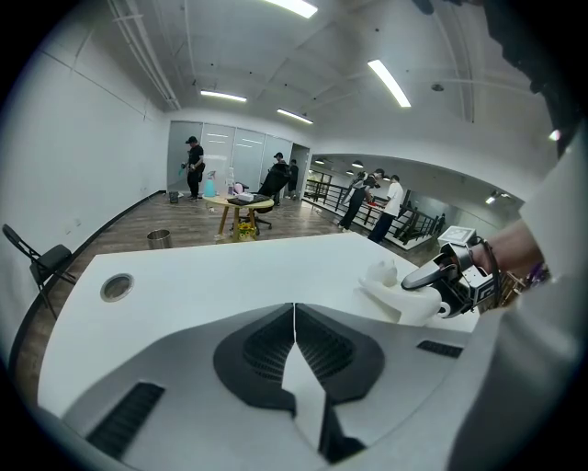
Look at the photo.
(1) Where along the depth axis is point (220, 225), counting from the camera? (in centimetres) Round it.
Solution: 125 centimetres
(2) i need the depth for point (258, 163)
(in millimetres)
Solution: 4660 millimetres
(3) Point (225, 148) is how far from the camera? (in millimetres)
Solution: 3899 millimetres
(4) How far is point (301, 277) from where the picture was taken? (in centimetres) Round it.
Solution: 28 centimetres
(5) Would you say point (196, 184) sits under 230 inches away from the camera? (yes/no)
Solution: Yes
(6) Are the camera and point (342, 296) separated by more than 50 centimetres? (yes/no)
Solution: No
